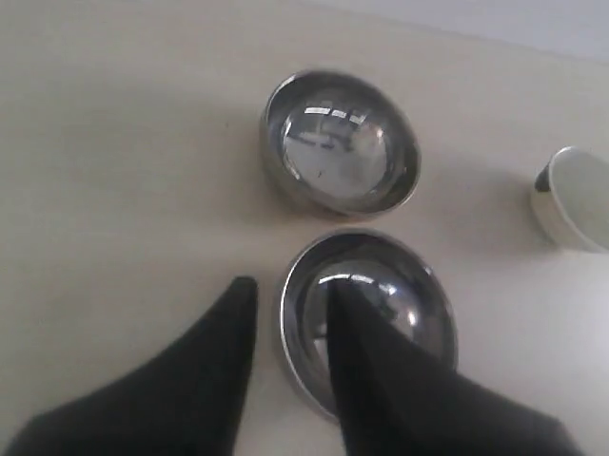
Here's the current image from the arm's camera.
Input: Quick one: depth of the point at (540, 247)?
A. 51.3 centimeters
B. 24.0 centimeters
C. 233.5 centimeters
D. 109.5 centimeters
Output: A.
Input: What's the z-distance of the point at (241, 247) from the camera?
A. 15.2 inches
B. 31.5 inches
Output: A.
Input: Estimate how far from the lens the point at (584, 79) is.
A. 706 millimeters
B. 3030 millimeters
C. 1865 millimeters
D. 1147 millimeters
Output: A.
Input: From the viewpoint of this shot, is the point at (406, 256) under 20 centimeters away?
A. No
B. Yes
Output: A.
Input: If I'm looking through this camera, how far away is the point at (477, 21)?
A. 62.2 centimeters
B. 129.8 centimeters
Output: A.
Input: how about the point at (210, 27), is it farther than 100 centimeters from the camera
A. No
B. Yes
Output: A.
